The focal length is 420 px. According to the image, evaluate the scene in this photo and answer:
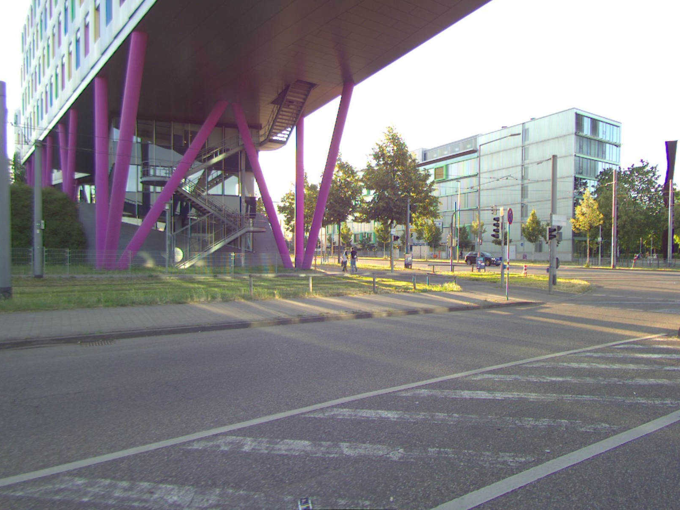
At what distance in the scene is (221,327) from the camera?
8.63m

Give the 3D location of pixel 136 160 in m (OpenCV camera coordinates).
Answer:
(-16.48, -7.36, 34.41)

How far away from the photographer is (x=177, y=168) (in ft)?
96.0

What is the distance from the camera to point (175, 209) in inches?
1394

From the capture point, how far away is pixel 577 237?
75.0 meters

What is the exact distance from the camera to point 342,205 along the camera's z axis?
161 ft

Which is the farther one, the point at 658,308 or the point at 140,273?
the point at 140,273

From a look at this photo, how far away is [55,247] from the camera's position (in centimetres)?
2924

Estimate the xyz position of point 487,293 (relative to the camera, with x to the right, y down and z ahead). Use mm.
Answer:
(5553, 1374, 15552)

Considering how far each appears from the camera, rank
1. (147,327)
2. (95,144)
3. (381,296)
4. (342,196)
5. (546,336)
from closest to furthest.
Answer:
(546,336)
(147,327)
(381,296)
(95,144)
(342,196)

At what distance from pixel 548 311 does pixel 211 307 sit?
9054 mm

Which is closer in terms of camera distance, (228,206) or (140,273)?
(140,273)

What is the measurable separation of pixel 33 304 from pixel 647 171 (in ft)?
282

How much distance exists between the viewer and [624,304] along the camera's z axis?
12989 millimetres

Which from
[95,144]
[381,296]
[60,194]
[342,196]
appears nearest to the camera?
[381,296]

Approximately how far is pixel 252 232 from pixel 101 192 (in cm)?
1399

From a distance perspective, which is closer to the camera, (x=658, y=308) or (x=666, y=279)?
(x=658, y=308)

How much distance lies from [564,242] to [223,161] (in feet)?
208

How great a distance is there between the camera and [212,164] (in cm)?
3604

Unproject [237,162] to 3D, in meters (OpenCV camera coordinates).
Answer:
(-8.84, -7.66, 36.56)

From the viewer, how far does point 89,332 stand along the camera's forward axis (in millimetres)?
7870

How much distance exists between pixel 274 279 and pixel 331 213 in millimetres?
29601

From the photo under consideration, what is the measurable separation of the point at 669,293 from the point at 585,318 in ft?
29.7
